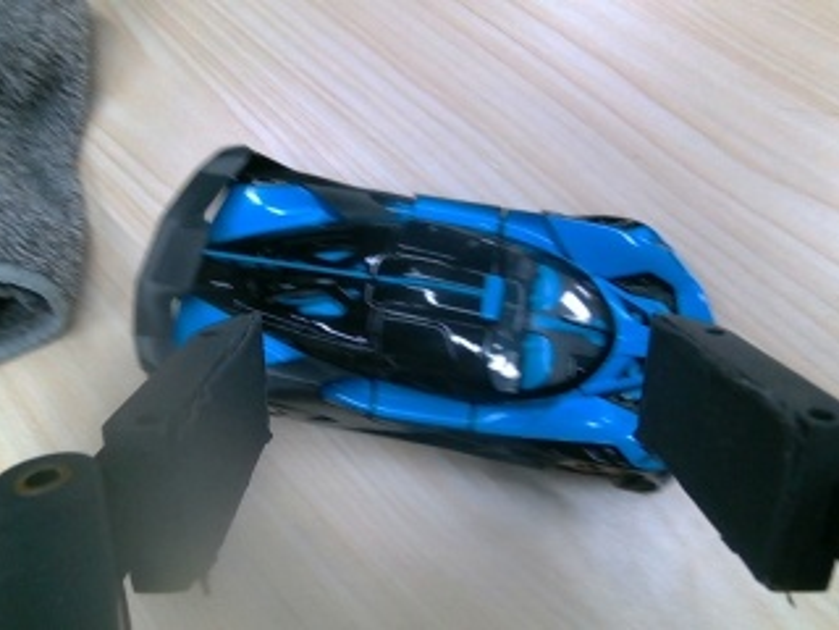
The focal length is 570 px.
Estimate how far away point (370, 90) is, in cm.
20.6
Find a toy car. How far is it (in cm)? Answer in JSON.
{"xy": [457, 313], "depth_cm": 13.4}
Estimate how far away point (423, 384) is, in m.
0.136
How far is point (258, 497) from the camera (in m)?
0.155
